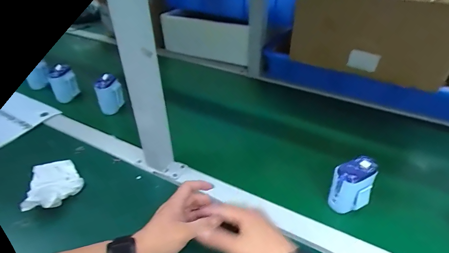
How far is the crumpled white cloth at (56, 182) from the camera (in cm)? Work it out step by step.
Opposite edges: (26, 194), (84, 181)
Physical span ≈ 10.7 cm
Apparent span = √((84 − 26)² + (194 − 181)²) = 59 px
Focal length ≈ 290 px
Distance = focal length × physical span ÷ apparent span = 290 × 10.7 ÷ 59 = 52.6 cm
